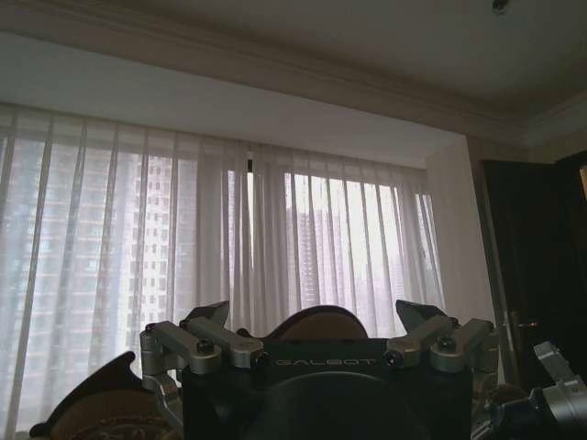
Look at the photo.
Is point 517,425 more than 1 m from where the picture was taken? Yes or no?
No.
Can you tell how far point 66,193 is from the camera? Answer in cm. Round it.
219 cm or so.
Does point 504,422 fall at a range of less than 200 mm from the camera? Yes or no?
No.
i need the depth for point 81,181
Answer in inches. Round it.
Roughly 88 in from the viewpoint.
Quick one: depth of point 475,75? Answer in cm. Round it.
It's roughly 227 cm from the lens.
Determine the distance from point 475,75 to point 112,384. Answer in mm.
Approximately 2640 mm.
